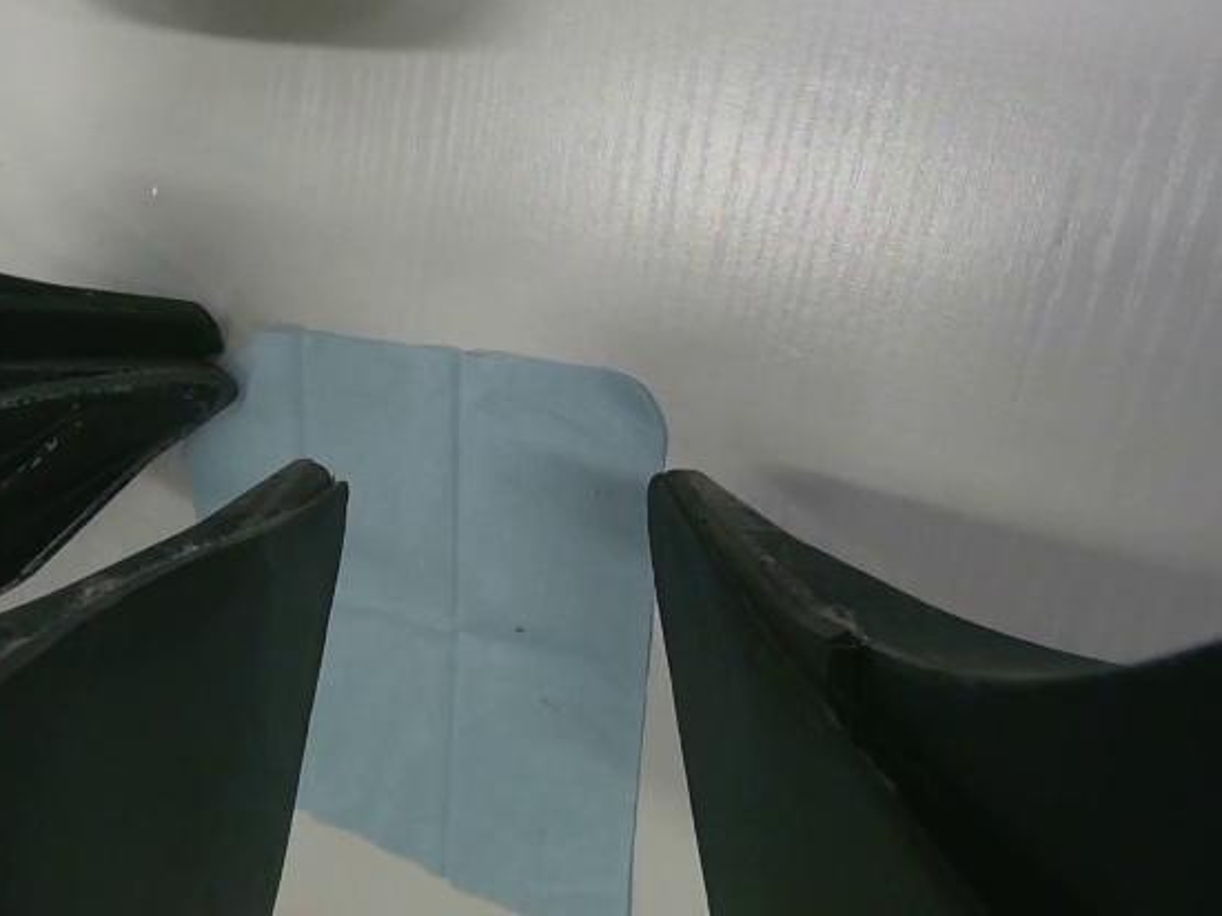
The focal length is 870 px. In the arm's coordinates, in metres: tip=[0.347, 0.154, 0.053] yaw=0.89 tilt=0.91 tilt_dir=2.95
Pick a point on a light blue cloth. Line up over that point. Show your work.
Light blue cloth: at (480, 704)
Where the gripper would land: (605, 445)
Error right in the picture ≈ -0.032 m
Error up in the picture ≈ -0.067 m
Picture right, in the arm's axes = (cos(yaw), sin(yaw)) = (cos(0.89), sin(0.89)) = (0.629, 0.777)
Picture up, in the arm's axes = (-sin(yaw), cos(yaw)) = (-0.777, 0.629)
Move = error right * picture right + error up * picture up = -0.032 * (0.629, 0.777) + (-0.067) * (-0.777, 0.629) = (0.032, -0.067) m
Target = tip + move = (0.347, 0.154) + (0.032, -0.067) = (0.379, 0.087) m
Distance to move = sqrt(0.032^2 + (-0.067)^2) = 0.074 m
Already lined up (within 0.02 m)? 0.074 >= 0.02, so no
